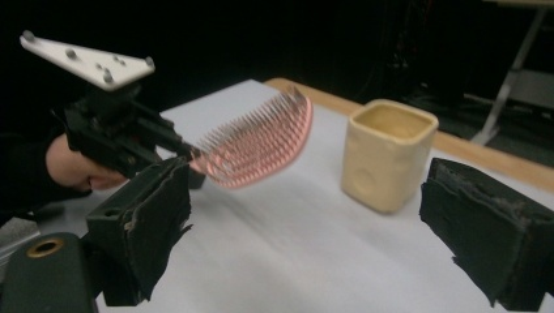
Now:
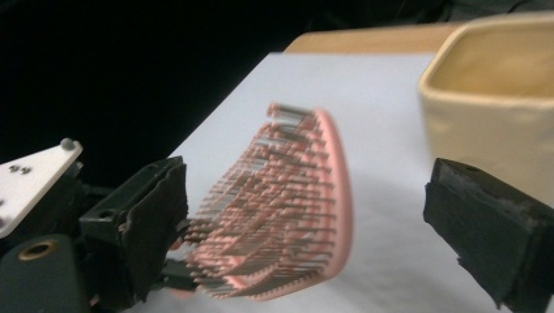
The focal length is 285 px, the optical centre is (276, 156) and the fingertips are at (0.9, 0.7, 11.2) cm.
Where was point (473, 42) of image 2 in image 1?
[383, 112]
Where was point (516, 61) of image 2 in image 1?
[399, 130]
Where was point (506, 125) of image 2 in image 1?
[383, 150]
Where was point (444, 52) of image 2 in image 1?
[368, 109]
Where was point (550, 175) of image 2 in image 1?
[396, 189]
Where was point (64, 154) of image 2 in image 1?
[145, 65]
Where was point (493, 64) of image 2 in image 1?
[389, 128]
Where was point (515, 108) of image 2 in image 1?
[387, 140]
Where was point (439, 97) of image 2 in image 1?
[358, 126]
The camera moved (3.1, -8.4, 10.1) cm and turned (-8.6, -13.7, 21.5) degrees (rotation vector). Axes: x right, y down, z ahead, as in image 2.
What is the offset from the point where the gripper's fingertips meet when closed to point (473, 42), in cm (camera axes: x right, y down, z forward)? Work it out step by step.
Same point in image 1: (383, 112)
Lens distortion: small
Without the rotation = (383, 112) rotated by (8.6, 13.7, -21.5) degrees = (438, 2)
Disparity in y = 2 - 42 = -40 px
Pixels from centre = 2 - 156 = -154 px
Depth = (focal length * move down - pixels from centre * move ahead) / disparity = (285 * (-8.4) - (-154) * 10.1) / (-40) = (-2394 - (-1555.4)) / (-40) = -838.6 / (-40) = 21.0 cm
Right of the camera ~ 14.7 cm
Down from the camera ~ -8.5 cm
From the fingertips = (right, down, depth) - fingertips = (14.7, -8.5, 21.0) - (0.9, 0.7, 11.2) = (13.8, -9.2, 9.8) cm
Between the fingers? no
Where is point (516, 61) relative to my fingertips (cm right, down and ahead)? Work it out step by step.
Same point in image 1: (399, 130)
Lens distortion: small
Without the rotation = (399, 130) rotated by (8.6, 13.7, -21.5) degrees = (465, 13)
Disparity in x = 465 - 516 = -51 px
Pixels from centre = 465 - 276 = 189 px
Depth = (focal length * move right - pixels from centre * move ahead) / disparity = (285 * 3.1 - 189 * 10.1) / (-51) = (883.5 - 1908.9) / (-51) = -1025.4 / (-51) = 20.1 cm
Right of the camera ~ 17.1 cm
Down from the camera ~ -6.8 cm
From the fingertips = (right, down, depth) - fingertips = (17.1, -6.8, 20.1) - (0.9, 0.7, 11.2) = (16.2, -7.5, 8.9) cm
Between the fingers? no
